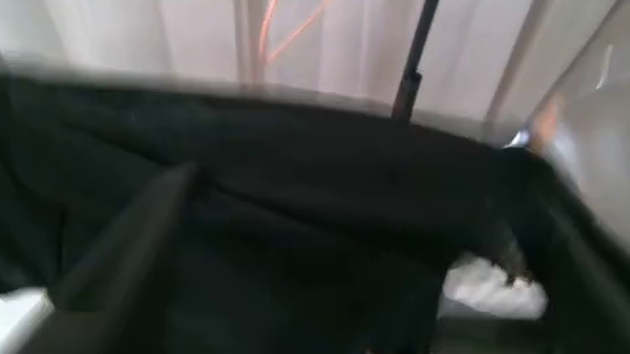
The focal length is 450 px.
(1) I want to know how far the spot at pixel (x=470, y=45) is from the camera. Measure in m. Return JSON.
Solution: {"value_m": 1.25}
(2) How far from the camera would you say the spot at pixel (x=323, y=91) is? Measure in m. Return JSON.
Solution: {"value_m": 1.22}
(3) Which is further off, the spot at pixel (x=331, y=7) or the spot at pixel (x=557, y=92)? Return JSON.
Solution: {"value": "spot at pixel (x=557, y=92)"}
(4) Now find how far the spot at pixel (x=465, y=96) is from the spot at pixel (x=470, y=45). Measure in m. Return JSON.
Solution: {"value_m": 0.19}
